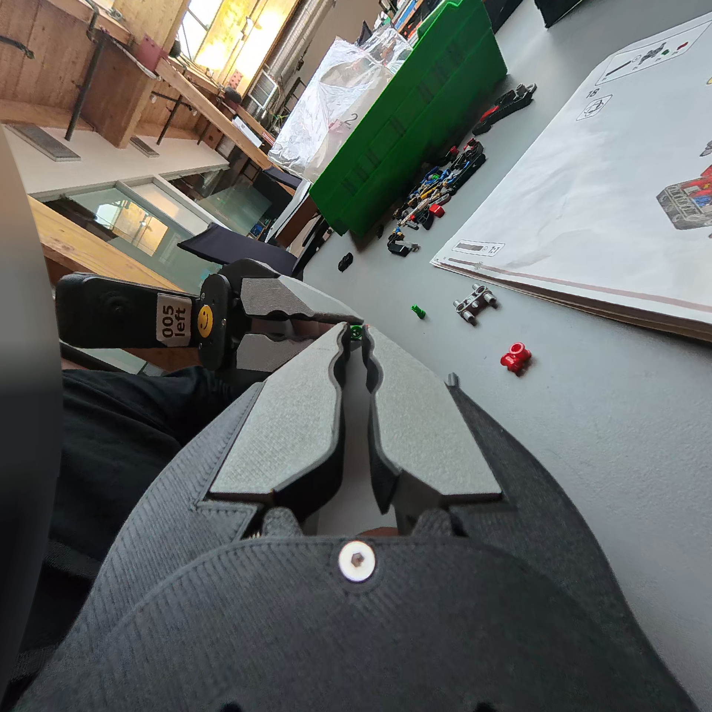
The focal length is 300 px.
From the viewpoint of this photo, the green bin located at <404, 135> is 0.390 m away.
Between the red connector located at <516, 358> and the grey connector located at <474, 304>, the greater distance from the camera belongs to the grey connector.
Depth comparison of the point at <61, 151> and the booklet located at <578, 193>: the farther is the point at <61, 151>.
